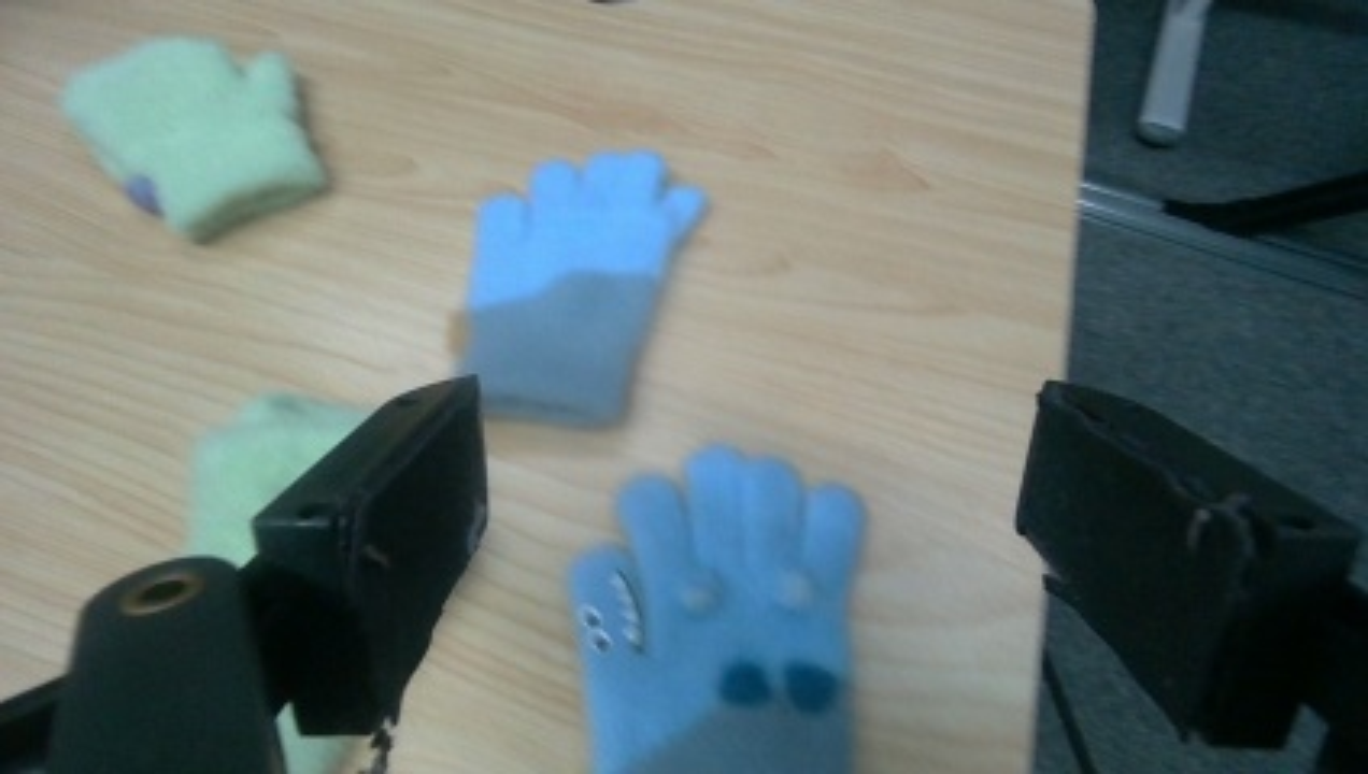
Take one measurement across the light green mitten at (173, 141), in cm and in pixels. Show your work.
Physical size: about 8.3 cm
Edge pixels: (103, 170), (294, 92)
Size in pixels = sqrt((294 - 103)^2 + (170 - 92)^2) = 206 px
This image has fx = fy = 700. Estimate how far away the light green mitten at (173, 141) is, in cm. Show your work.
Distance = focal length * physical size / size in pixels = 700 * 8.3 / 206 = 28.2 cm
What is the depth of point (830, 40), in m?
0.354
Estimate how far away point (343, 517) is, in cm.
6.3
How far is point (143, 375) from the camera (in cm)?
24.9
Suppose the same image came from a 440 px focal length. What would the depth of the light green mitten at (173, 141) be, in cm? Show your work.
Distance = focal length * physical size / size in pixels = 440 * 8.3 / 206 = 17.7 cm
